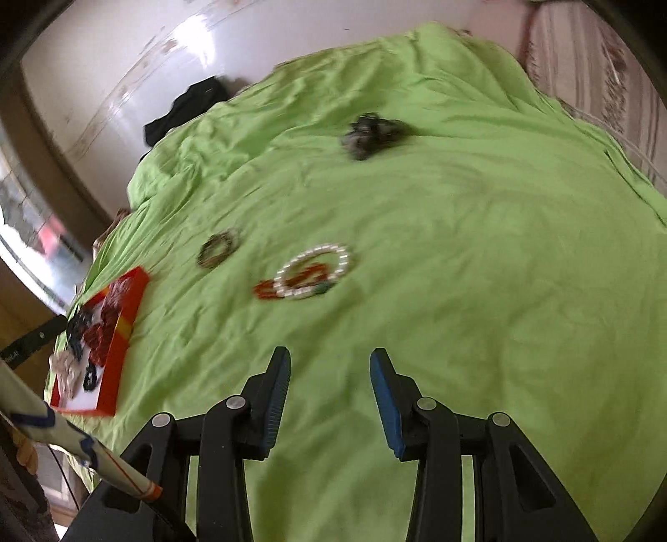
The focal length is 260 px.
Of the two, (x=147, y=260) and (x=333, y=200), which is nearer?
(x=333, y=200)

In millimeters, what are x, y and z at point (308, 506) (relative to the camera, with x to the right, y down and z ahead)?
(-13, 133, 112)

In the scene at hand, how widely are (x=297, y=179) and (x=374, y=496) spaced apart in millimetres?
398

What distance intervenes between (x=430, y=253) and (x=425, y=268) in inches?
0.67

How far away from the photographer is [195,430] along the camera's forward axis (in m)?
0.066

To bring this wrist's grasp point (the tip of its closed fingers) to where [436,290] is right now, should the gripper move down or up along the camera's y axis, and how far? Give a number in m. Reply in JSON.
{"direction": "up", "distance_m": 0.034}

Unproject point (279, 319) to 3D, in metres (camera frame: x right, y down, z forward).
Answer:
(-0.044, 0.028, 0.222)

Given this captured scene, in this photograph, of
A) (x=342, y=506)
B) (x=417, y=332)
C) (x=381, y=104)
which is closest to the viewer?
(x=342, y=506)

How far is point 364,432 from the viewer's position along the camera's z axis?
0.449 ft

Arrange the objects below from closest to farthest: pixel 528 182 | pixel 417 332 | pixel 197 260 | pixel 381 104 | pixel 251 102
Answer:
pixel 417 332 → pixel 528 182 → pixel 197 260 → pixel 381 104 → pixel 251 102

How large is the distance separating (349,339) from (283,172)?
1.122 feet

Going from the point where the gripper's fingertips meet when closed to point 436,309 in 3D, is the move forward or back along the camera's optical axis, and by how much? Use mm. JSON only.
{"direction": "forward", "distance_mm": 42}

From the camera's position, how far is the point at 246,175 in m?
0.445

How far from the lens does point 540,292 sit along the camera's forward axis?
0.466ft

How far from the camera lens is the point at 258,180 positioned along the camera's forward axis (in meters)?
0.432

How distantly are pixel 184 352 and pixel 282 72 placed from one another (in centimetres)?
55.9

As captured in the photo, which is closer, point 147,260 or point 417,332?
point 417,332

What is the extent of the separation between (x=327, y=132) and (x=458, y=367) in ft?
1.484

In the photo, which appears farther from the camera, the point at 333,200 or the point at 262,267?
the point at 333,200

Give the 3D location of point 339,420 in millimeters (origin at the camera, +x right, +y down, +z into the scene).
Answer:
(6, 85, 147)

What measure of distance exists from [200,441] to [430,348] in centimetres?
14.2

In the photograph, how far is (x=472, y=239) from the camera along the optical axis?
193 millimetres

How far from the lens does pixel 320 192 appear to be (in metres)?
0.327

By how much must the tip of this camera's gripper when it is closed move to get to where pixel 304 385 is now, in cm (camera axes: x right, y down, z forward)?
(-1.9, 3.3, 4.3)

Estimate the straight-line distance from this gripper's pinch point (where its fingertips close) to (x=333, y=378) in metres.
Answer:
0.047

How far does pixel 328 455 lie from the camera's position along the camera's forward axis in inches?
5.25

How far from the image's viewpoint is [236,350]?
216 millimetres
